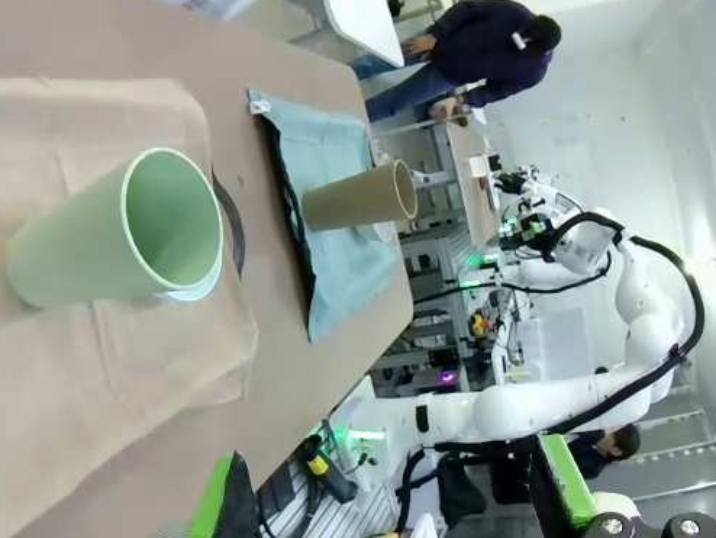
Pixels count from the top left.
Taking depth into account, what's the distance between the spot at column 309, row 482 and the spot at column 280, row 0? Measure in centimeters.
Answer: 277.1 cm
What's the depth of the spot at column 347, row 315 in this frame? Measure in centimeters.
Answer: 88.6 cm
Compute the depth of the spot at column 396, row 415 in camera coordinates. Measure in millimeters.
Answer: 1079 mm
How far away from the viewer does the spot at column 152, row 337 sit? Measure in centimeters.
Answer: 46.3 cm
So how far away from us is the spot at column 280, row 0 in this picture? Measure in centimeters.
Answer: 283.1 cm
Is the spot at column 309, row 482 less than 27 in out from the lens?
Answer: no
